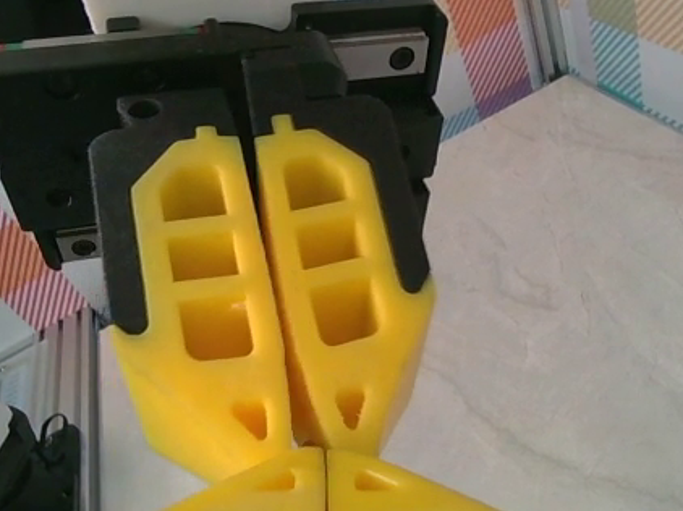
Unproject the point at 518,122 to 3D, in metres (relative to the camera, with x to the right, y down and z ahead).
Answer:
(0.224, -0.170, 0.812)

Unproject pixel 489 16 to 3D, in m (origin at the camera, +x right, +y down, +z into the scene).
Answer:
(0.195, -0.315, 0.839)

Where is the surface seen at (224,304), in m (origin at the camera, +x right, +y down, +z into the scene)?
(-0.018, 0.008, 0.099)

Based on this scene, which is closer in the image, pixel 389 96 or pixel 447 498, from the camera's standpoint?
pixel 447 498

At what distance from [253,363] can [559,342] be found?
1.671 feet

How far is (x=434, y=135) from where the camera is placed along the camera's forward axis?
0.16 m

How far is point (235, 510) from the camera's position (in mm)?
73

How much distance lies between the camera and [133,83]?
119 millimetres

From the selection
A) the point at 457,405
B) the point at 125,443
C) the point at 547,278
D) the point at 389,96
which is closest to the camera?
the point at 389,96

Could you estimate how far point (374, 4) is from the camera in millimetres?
140

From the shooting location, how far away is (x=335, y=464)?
3.32 inches

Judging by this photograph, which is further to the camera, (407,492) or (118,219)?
(118,219)

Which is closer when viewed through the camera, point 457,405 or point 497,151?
point 457,405

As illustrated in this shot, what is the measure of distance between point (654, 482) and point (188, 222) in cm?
45.4

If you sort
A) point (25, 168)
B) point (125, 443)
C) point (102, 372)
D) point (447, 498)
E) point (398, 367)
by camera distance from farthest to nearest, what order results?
point (102, 372) → point (125, 443) → point (25, 168) → point (398, 367) → point (447, 498)

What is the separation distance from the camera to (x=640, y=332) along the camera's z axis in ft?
1.76

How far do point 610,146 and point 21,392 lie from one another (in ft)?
2.51

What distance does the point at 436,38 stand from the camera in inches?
5.73

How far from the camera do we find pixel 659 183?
0.65m

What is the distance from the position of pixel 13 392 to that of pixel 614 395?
2.279 ft

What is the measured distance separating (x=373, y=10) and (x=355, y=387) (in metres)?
0.08

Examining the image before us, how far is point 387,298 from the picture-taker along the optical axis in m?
0.10

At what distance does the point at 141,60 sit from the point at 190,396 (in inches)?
2.52
